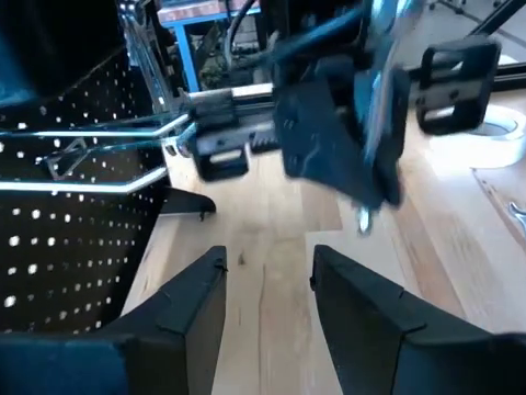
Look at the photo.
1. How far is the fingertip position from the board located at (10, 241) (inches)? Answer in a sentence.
From the end effector fingertips to the board located at (10, 241) it is 7.4 inches.
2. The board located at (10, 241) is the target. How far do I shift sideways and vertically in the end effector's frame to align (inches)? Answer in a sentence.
Move the gripper 6.1 inches to the left and 1.7 inches down.
